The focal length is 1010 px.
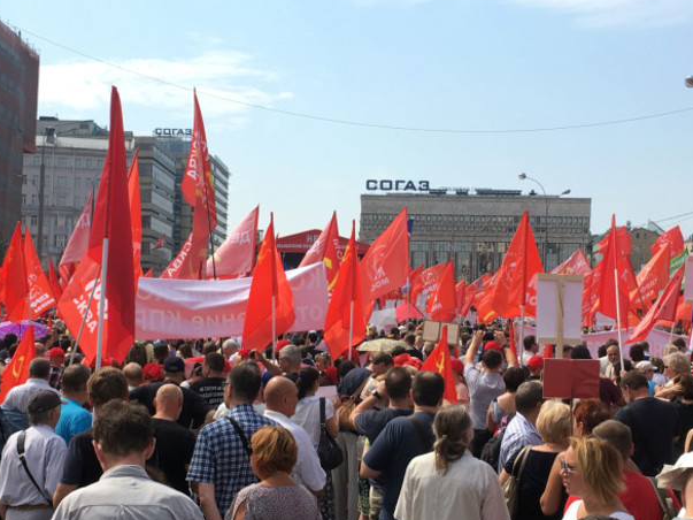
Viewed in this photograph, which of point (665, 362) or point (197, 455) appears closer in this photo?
point (197, 455)

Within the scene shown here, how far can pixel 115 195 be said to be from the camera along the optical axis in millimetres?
8007

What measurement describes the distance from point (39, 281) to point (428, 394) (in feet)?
48.7

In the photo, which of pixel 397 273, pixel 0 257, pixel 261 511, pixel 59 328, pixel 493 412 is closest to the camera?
pixel 261 511

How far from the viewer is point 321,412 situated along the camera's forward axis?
723 cm

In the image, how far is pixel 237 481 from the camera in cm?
537

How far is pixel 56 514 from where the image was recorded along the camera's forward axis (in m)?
3.66

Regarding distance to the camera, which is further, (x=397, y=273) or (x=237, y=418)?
(x=397, y=273)

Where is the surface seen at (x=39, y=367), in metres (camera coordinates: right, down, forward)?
(-2.19, 0.77, 7.21)

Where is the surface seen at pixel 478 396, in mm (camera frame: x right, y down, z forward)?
(1221, 1259, 9299)

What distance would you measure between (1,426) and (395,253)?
31.6 feet

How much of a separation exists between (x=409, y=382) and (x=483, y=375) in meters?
3.07

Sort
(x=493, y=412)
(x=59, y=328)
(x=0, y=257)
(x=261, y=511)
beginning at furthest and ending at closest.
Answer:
(x=0, y=257), (x=59, y=328), (x=493, y=412), (x=261, y=511)

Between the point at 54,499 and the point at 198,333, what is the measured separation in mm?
6975

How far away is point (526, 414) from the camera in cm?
610

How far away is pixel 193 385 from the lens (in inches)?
323

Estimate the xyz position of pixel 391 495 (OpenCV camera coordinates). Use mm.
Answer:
(260, 1366, 5851)

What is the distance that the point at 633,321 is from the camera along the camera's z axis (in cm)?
2015

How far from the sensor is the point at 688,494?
271 centimetres

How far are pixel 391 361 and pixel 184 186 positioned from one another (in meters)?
6.84

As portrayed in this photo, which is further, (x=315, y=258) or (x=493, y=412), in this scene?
(x=315, y=258)

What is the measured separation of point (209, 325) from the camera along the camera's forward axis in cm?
1208

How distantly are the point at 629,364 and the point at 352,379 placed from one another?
148 inches
